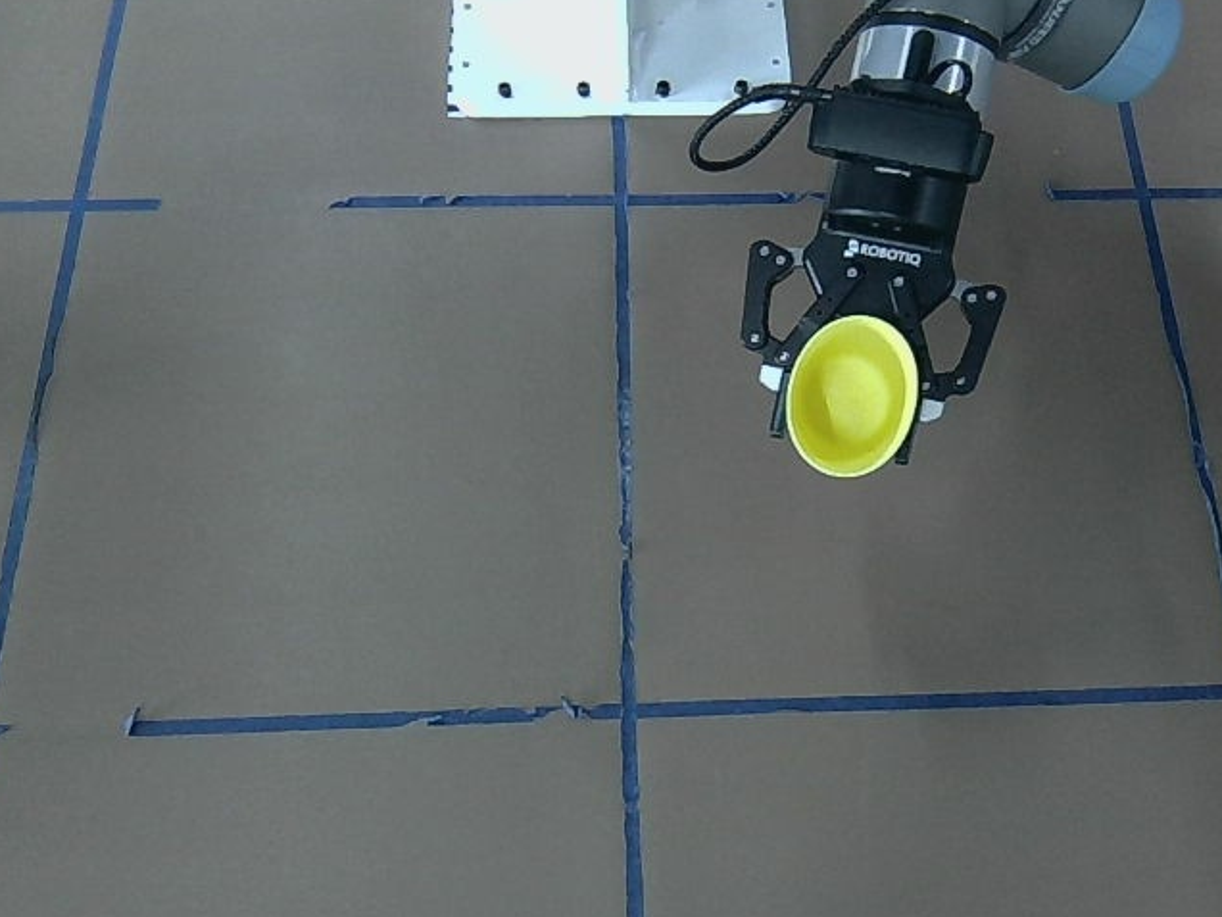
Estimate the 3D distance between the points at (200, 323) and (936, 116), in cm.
55.7
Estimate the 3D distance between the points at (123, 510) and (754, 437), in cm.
42.3
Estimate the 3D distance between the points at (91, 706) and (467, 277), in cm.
38.7
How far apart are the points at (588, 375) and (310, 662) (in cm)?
27.1
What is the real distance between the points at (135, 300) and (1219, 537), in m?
0.774
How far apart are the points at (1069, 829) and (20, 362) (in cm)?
76.8
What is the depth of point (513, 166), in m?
1.006
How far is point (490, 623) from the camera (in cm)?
85.3
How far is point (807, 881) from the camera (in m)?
0.794
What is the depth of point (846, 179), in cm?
70.1
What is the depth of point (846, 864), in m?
0.801
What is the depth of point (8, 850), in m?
0.782
